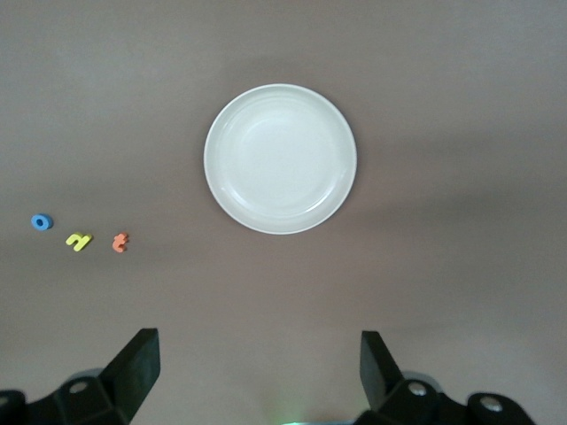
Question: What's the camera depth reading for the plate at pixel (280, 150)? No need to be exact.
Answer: 46 centimeters

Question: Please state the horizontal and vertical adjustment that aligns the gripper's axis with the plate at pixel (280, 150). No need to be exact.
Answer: 1 centimeter to the right / 11 centimeters up

